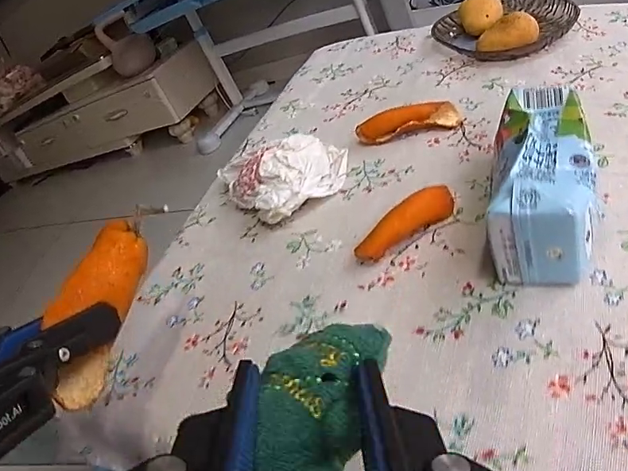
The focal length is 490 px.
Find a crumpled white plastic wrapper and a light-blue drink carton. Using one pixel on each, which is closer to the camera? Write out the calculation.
Crumpled white plastic wrapper: at (285, 178), depth ~ 32.1 cm
Light-blue drink carton: at (544, 202), depth ~ 18.8 cm
Depths: 18.8 < 32.1
Closer: light-blue drink carton
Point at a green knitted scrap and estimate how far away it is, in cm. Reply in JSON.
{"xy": [317, 424], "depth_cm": 10.8}
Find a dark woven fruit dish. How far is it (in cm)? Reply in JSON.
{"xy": [560, 11], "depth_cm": 38.9}
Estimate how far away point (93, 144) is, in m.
1.903
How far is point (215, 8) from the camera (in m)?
1.606
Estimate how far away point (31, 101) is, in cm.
187.0
